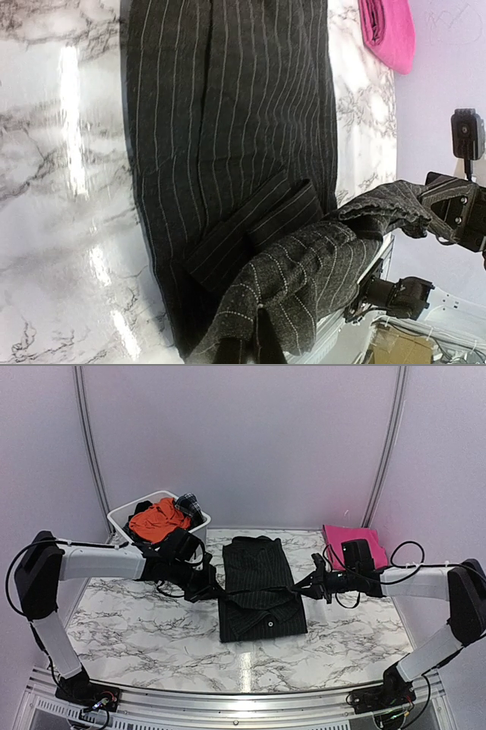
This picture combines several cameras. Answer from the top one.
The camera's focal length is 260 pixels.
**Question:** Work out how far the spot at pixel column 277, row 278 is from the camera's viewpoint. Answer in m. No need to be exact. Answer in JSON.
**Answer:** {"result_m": 0.10}

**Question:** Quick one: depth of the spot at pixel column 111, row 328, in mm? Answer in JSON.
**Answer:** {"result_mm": 142}

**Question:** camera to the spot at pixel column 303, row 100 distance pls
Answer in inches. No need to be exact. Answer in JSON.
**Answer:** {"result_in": 9}

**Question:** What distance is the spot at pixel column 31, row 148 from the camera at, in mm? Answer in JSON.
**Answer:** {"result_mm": 102}

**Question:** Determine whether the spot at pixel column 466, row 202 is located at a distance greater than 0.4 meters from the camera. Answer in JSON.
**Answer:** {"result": false}

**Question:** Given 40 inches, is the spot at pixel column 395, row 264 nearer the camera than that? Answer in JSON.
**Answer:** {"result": true}

